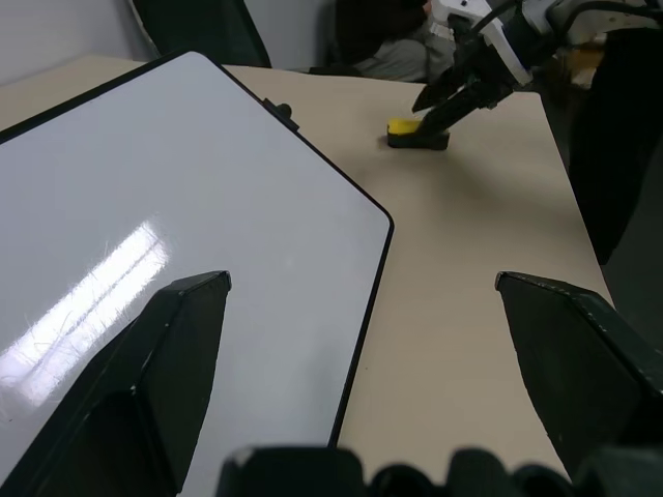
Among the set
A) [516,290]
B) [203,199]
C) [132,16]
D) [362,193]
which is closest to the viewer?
[516,290]

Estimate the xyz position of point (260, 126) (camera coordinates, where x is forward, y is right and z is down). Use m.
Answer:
(0.282, -0.049, -0.087)

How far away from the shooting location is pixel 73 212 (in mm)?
170

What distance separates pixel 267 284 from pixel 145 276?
62 mm

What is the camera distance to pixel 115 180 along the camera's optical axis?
0.624ft

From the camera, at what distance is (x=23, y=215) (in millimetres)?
156

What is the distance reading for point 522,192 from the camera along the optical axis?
387 mm

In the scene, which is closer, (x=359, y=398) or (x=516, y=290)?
(x=516, y=290)

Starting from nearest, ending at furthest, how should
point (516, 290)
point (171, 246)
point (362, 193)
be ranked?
1. point (516, 290)
2. point (171, 246)
3. point (362, 193)

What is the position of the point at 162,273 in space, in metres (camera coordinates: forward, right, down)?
(0.181, -0.076, 0.010)

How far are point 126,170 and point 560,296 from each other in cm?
19.3

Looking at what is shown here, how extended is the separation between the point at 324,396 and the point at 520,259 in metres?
0.197

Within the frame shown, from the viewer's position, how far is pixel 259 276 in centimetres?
21.4

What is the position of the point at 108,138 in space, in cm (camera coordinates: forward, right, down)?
(19.9, -11.1, -5.6)

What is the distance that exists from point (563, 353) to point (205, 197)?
18.8 cm

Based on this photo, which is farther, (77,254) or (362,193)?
(362,193)

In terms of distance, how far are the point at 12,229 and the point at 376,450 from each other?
0.184m

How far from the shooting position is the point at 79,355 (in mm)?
145

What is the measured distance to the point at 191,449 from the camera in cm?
7.5

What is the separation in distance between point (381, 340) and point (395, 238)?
0.103 m

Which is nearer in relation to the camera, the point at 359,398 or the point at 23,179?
the point at 23,179

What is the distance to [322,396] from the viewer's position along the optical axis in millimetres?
203

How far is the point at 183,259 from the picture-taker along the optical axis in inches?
7.54
